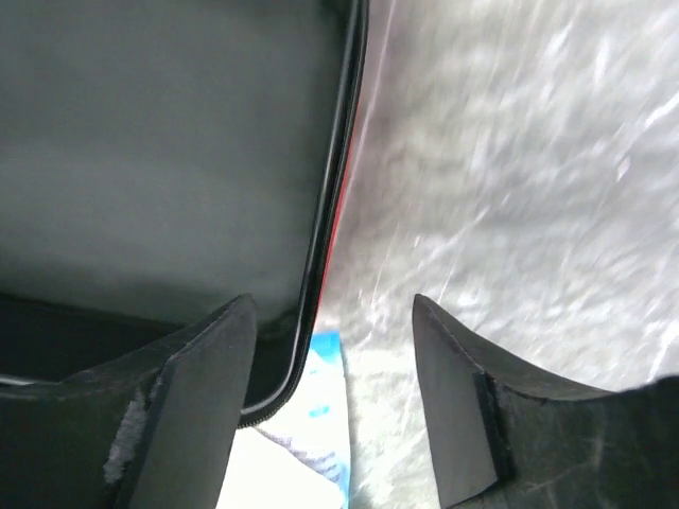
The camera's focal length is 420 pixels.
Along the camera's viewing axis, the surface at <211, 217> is 24.4 cm out.
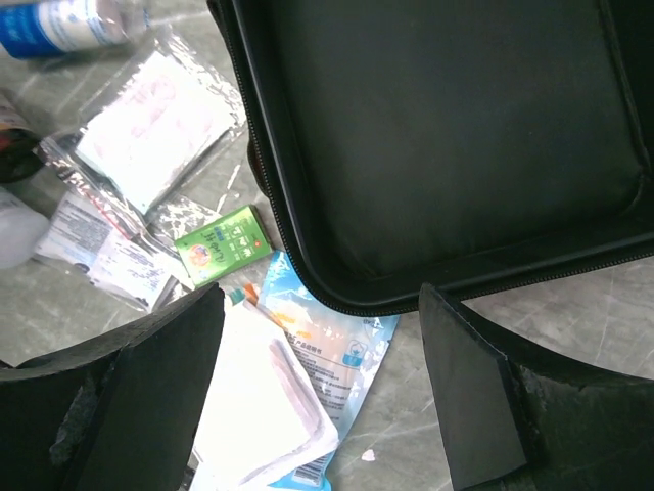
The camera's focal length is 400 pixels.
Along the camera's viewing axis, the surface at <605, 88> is 25.0 cm out.
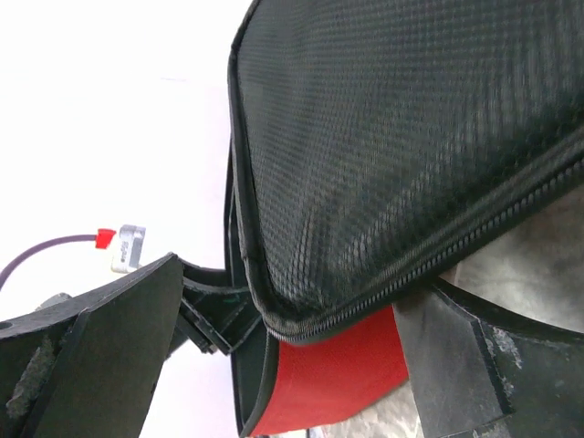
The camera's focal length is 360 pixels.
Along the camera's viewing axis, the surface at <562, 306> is 12.3 cm out.
